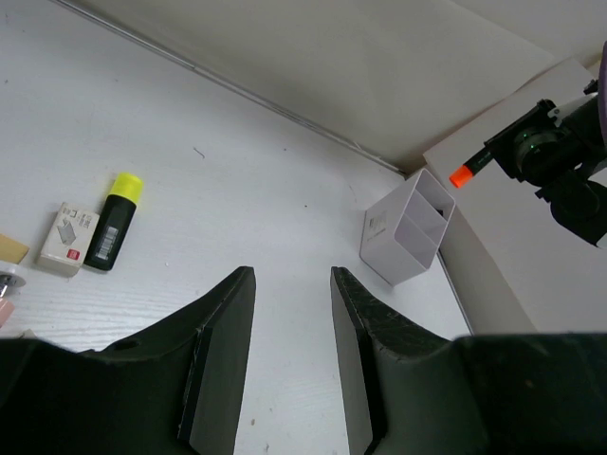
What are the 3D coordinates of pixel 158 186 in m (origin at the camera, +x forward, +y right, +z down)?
(0.411, -0.164, -0.052)

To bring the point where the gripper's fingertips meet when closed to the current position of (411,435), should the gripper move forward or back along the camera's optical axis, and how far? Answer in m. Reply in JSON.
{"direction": "back", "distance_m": 0.098}

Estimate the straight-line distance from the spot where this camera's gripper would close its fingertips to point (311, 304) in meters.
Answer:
0.343

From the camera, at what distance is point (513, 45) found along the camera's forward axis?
0.717m

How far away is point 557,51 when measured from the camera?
76.2cm

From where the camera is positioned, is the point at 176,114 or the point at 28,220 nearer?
the point at 28,220

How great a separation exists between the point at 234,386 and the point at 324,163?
2.034 ft

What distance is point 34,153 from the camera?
0.334 m

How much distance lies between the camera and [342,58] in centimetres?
65.6

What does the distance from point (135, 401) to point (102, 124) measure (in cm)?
42.3

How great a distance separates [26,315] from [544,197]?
518 mm

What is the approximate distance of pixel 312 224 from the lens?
0.573m

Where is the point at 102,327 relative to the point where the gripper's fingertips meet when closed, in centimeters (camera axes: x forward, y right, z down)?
(15.2, -16.0, 6.1)

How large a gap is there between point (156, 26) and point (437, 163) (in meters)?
0.679

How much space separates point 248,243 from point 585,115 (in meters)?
0.415

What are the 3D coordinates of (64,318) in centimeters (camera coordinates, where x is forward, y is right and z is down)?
(28.6, -18.8, 6.7)

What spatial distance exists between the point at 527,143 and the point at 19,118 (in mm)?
555

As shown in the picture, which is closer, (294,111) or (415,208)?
(415,208)

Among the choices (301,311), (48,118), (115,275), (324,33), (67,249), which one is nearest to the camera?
(67,249)

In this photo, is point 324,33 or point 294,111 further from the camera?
point 294,111

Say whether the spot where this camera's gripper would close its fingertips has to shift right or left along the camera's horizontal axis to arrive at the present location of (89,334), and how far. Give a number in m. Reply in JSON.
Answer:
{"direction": "left", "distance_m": 0.166}

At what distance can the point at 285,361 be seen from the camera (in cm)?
41.0

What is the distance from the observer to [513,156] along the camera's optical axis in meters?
0.523

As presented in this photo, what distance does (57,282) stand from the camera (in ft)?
0.966

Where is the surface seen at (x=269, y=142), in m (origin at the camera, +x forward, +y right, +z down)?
(0.609, -0.060, -0.148)

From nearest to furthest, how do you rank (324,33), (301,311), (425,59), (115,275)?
(115,275)
(301,311)
(324,33)
(425,59)

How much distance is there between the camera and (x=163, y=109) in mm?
478
